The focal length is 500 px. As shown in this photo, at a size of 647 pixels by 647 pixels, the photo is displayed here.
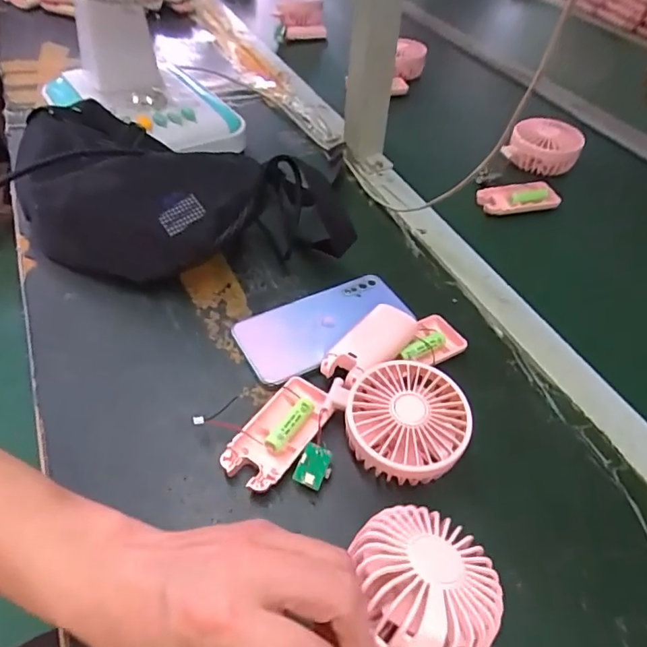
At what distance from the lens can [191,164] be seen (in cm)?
48.0

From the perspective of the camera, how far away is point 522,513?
0.351 meters

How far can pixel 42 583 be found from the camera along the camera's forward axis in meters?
0.233

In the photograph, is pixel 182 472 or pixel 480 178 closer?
pixel 182 472

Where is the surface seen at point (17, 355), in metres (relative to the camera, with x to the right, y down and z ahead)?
(-0.807, 0.084, 1.314)

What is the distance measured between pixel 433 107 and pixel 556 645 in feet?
3.959

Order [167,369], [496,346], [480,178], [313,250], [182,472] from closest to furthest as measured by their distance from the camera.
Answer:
1. [182,472]
2. [167,369]
3. [496,346]
4. [313,250]
5. [480,178]

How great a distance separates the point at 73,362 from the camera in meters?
0.412

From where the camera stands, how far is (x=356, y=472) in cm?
36.7

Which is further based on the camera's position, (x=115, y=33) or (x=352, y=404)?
(x=115, y=33)

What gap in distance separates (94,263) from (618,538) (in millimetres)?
494

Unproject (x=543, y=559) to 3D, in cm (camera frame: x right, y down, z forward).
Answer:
(14.8, 15.8, 33.5)

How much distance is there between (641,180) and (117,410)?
846mm

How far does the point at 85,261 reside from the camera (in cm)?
48.4

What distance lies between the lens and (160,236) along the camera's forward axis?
0.459 metres

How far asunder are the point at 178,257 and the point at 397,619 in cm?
34.2

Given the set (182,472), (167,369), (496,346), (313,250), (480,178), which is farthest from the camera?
(480,178)

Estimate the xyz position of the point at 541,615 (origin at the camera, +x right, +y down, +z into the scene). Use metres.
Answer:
(0.137, 0.184, 0.314)

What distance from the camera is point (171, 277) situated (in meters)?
0.469

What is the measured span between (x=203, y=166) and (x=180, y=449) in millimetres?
266

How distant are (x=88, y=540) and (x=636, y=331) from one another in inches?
34.21

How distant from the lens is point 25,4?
1048mm

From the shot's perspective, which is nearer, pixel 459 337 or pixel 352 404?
pixel 352 404
